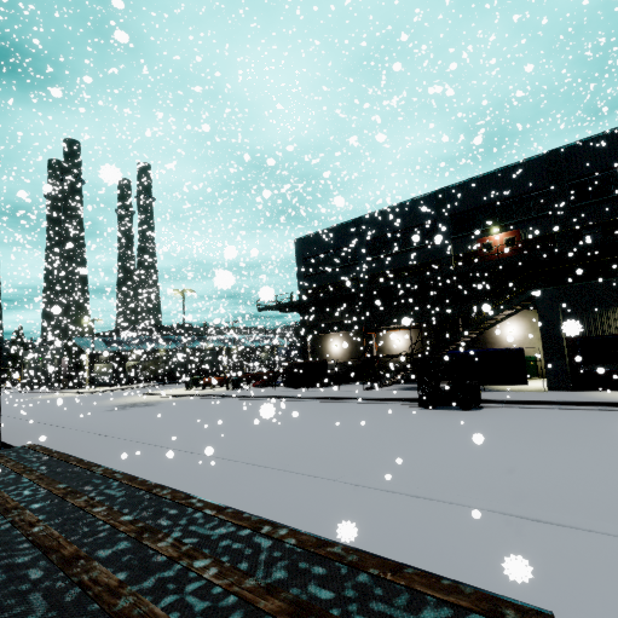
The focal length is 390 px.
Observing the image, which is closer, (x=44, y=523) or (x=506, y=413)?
(x=44, y=523)

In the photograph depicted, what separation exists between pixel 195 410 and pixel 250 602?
23.1 m

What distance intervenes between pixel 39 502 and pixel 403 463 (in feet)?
24.5

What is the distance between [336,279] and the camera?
3773 centimetres

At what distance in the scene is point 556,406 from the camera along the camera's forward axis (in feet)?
48.2

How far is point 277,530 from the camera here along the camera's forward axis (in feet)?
10.9

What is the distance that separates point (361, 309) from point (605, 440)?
26.2 metres

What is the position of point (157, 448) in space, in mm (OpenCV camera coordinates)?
(-4832, 4489, 12675)

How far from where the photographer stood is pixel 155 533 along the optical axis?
3.48 meters

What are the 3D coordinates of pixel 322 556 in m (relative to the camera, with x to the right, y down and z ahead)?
(0.10, 1.83, 2.83)

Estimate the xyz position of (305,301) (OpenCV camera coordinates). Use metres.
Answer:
(-0.25, -0.65, 36.02)

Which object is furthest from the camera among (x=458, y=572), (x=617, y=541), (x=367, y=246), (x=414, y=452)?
(x=367, y=246)

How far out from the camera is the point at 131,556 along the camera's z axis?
3134mm

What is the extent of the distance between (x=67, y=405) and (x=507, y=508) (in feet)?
127

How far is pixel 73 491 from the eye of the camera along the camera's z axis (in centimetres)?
497

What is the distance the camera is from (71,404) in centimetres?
3630

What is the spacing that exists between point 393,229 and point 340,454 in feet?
85.5

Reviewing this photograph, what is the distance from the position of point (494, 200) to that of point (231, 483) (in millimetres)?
27382

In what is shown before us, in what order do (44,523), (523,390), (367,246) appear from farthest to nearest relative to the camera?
(367,246)
(523,390)
(44,523)

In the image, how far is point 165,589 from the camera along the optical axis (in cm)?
263

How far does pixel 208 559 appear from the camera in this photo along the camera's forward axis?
2.94 m

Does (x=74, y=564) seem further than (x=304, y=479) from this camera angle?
No

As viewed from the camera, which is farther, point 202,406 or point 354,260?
point 354,260
